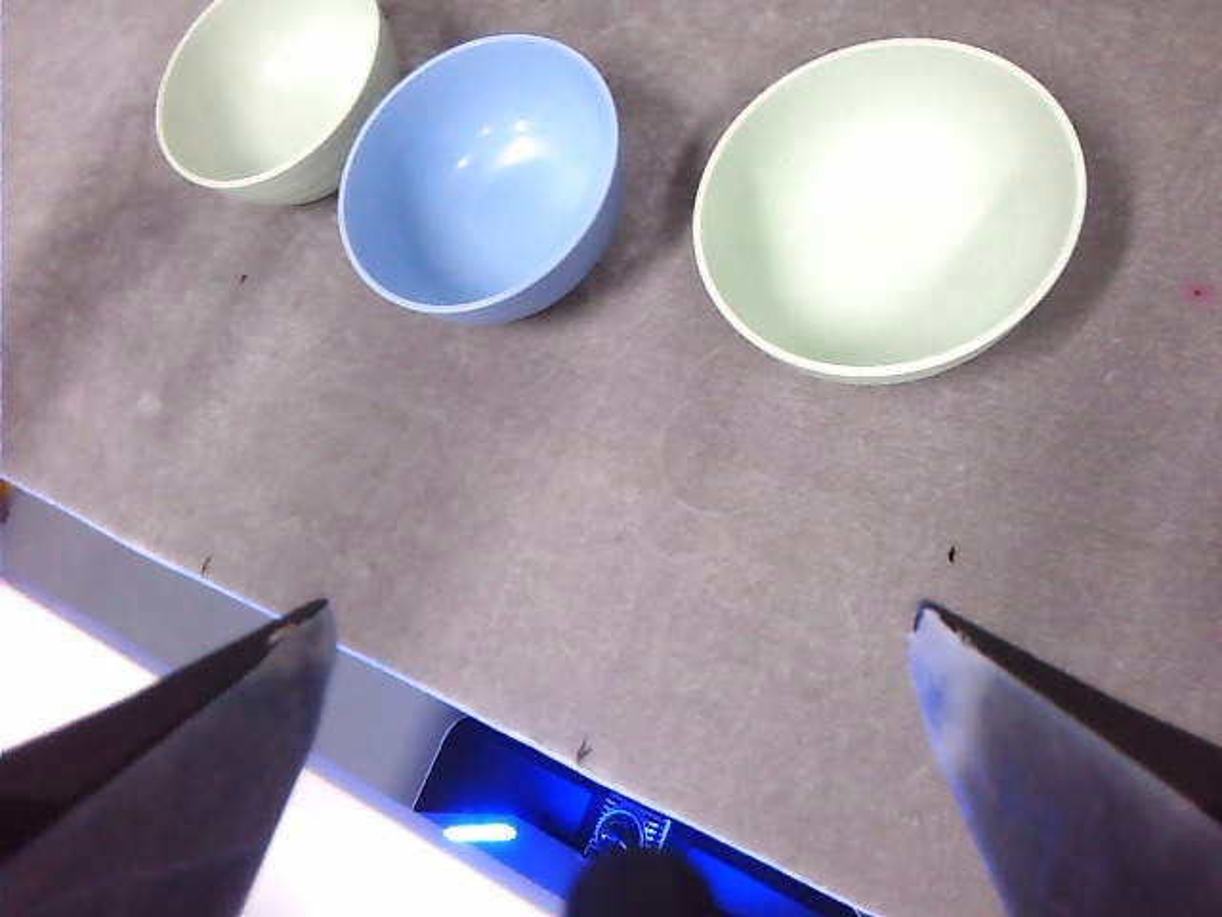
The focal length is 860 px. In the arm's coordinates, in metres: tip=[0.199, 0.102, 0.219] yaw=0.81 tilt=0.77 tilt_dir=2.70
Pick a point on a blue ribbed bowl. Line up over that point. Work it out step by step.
Blue ribbed bowl: at (482, 172)
Where the gripper would land: (784, 715)
Error right in the picture ≈ -0.136 m
Error up in the picture ≈ 0.263 m
Picture right, in the arm's axes = (cos(yaw), sin(yaw)) = (cos(0.81), sin(0.81)) = (0.689, 0.724)
Picture up, in the arm's axes = (-sin(yaw), cos(yaw)) = (-0.724, 0.689)
Move = error right × picture right + error up × picture up = -0.136 × (0.689, 0.724) + 0.263 × (-0.724, 0.689) = (-0.284, 0.083) m
Target = tip + move = (0.199, 0.102) + (-0.284, 0.083) = (-0.085, 0.185) m
Length of the move = √((-0.284)² + 0.083²) = 0.296 m
Already lined up (within 0.02 m)? 0.296 ≥ 0.02, so no
